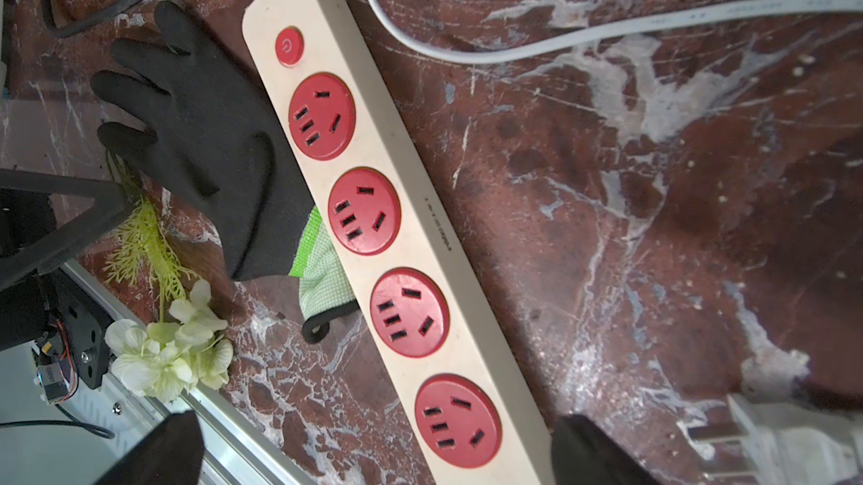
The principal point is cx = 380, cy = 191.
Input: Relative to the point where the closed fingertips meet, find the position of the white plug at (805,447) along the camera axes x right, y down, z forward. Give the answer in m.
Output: 0.135, 0.023, 0.034
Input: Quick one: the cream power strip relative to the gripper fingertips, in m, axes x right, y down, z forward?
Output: 0.041, 0.035, 0.069
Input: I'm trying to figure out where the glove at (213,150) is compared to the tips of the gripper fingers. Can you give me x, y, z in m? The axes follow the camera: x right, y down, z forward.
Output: -0.098, -0.076, 0.156
